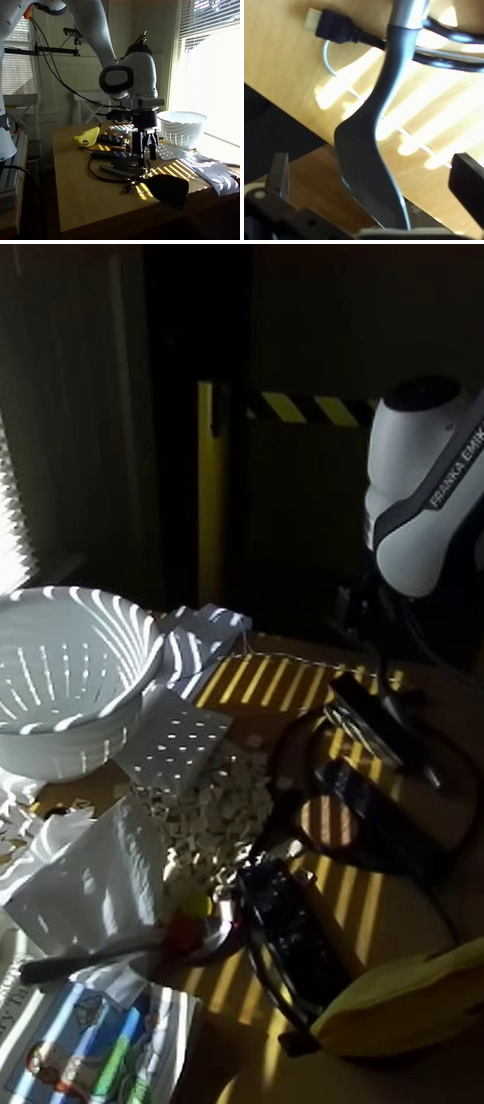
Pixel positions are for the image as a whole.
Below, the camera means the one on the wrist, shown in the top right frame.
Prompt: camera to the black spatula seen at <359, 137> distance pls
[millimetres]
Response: Roughly 226 millimetres.

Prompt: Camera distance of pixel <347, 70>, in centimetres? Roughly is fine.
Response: Roughly 24 centimetres.

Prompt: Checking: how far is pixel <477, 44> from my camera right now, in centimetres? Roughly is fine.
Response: Roughly 22 centimetres.

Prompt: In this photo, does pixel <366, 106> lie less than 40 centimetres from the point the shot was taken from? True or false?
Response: True.

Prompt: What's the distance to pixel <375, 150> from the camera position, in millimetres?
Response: Roughly 226 millimetres.

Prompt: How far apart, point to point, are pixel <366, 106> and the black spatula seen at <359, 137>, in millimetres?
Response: Roughly 25 millimetres.

